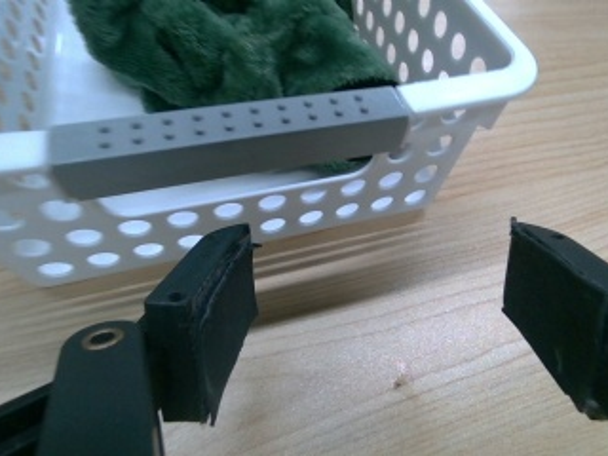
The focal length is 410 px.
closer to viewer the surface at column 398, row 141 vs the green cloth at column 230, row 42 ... The surface at column 398, row 141
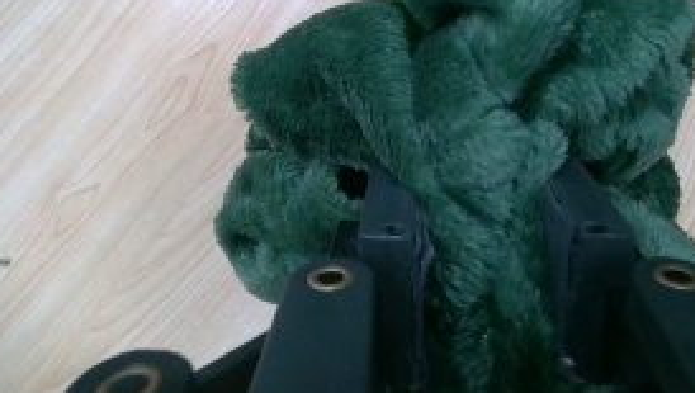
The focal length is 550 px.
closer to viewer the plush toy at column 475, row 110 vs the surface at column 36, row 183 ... The plush toy at column 475, row 110
